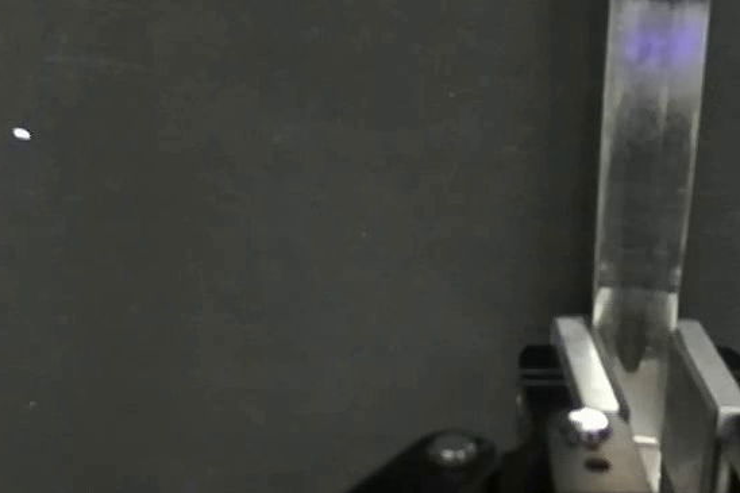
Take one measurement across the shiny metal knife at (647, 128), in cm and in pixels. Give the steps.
True size ≈ 1.5 cm
Edge pixels: (602, 125), (698, 133)
Apparent size = √((698 − 602)² + (133 − 125)²) = 96 px
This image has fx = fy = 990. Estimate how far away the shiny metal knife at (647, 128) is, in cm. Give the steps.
Distance = focal length × true size / apparent size = 990 × 1.5 / 96 = 15.5 cm
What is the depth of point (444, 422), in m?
0.20
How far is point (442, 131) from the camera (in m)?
0.18
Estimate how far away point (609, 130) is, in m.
0.15
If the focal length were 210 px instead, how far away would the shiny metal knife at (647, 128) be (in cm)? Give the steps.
Distance = focal length × true size / apparent size = 210 × 1.5 / 96 = 3.3 cm
